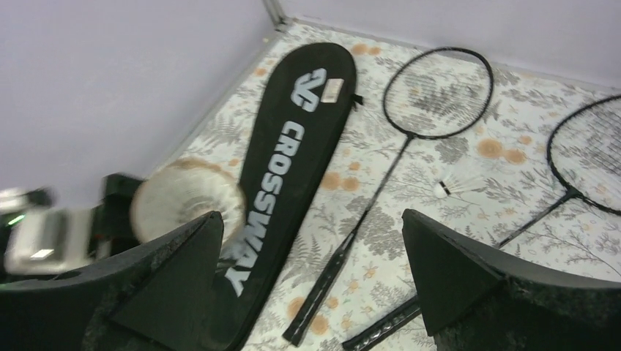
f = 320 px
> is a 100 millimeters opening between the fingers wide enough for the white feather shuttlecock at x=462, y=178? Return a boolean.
True
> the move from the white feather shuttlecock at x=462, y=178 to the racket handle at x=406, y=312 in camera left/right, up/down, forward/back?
Left 120 millimeters; down 192 millimeters; back 85 millimeters
